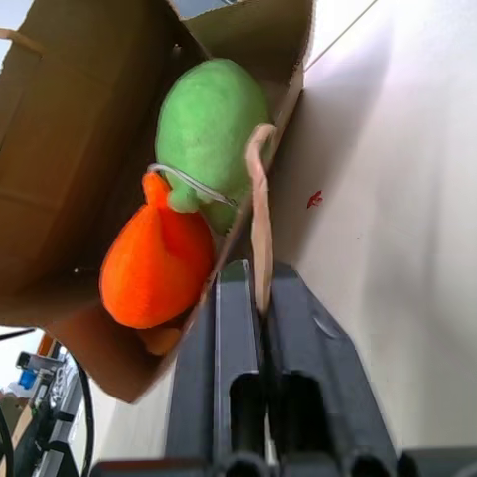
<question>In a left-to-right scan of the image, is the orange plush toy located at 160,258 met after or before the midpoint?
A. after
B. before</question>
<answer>B</answer>
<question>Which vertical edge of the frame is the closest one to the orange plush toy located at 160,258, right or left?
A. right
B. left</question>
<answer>B</answer>
